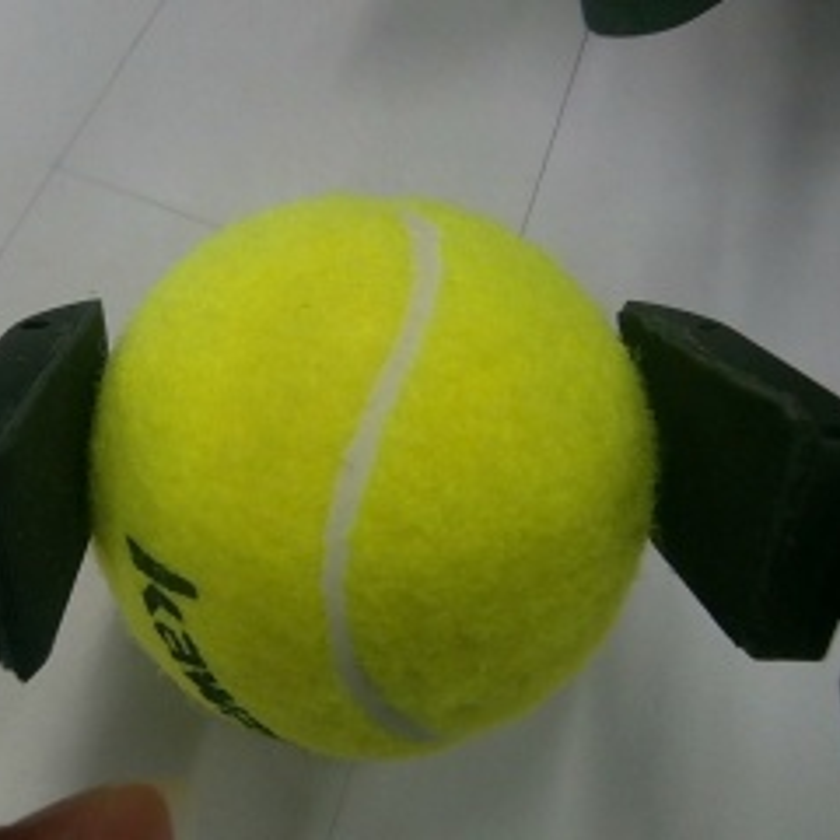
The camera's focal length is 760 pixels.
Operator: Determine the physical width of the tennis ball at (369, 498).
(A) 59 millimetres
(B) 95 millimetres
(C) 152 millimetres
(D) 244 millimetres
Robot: A
